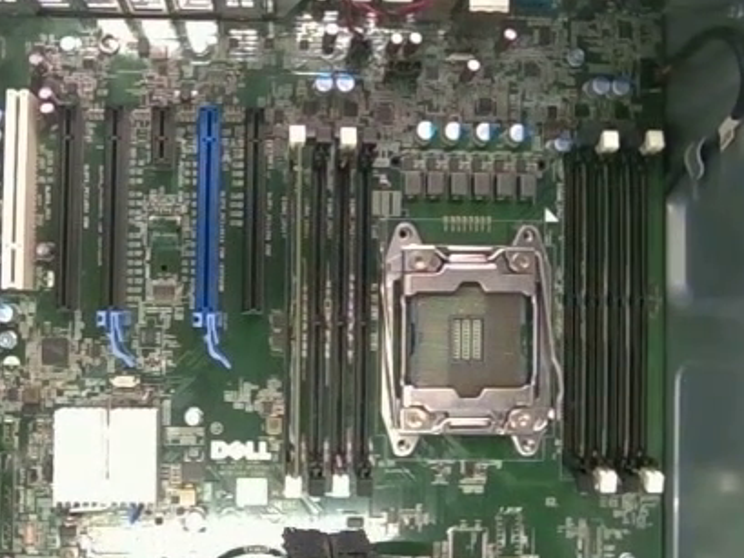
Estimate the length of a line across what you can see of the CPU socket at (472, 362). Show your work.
Physical span: about 8.4 cm
Endpoints: (472, 246), (472, 435)
Apparent span = 435 - 246 = 189 px
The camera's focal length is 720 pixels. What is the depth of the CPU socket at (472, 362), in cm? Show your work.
Distance from the camera = focal length * physical span / apparent span = 720 * 8.4 / 189 = 32.0 cm
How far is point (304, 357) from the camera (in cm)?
32.0
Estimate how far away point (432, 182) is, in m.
0.320
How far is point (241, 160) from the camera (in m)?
0.323
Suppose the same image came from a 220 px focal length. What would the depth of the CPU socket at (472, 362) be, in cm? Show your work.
Distance from the camera = focal length * physical span / apparent span = 220 * 8.4 / 189 = 9.8 cm
